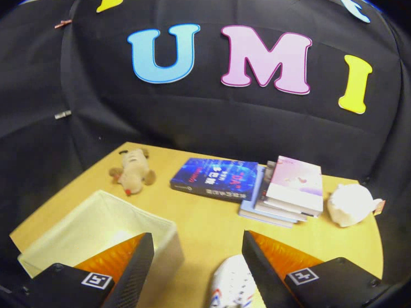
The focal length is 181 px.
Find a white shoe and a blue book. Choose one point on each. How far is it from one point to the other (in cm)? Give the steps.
White shoe: at (229, 294), depth: about 24.3 cm
Blue book: at (215, 178), depth: about 54.1 cm
Difference in the image plane: about 22.3 cm
Depth difference = 54.1 - 24.3 = 29.8 cm
Straight-line distance = sqrt(difference in the image plane^2 + depth difference^2) = sqrt(22.3^2 + 29.8^2) = 37.2 cm
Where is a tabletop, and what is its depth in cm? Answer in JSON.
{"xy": [204, 222], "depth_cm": 45.5}
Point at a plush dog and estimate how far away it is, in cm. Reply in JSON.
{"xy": [133, 171], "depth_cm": 58.2}
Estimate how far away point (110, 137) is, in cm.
98.3
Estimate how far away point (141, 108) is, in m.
0.815
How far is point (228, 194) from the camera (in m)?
0.488
